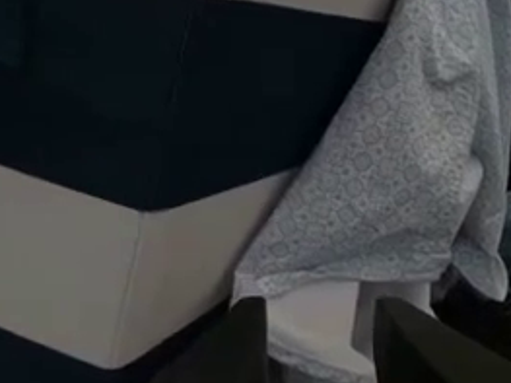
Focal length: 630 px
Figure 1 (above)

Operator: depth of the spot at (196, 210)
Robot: around 21.2 centimeters
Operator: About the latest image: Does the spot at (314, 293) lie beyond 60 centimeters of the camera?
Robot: no
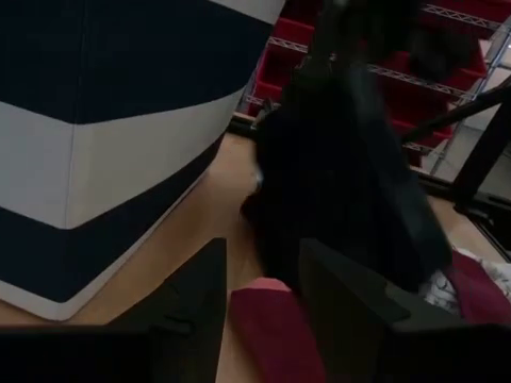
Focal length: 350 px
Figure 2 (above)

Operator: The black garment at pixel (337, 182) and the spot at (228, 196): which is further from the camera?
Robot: the spot at (228, 196)
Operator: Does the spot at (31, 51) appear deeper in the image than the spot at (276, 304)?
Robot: no
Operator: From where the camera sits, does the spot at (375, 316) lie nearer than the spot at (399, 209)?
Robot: yes
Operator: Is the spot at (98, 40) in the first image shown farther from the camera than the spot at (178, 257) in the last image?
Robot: no
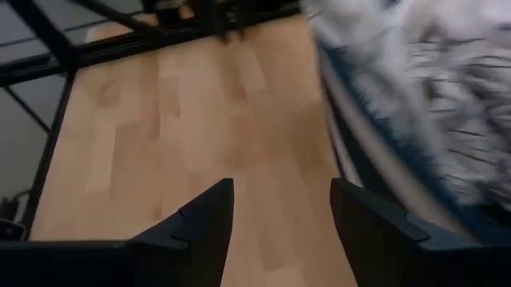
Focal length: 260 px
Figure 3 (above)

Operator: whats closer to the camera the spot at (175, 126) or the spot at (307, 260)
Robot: the spot at (307, 260)
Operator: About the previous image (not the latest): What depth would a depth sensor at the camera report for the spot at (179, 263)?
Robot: around 32.7 centimeters
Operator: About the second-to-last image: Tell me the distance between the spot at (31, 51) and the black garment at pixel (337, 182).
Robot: around 27.6 centimeters
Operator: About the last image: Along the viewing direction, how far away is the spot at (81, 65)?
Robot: around 62.9 centimeters
